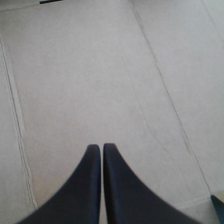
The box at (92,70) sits 18 centimetres from the gripper's fingertips.
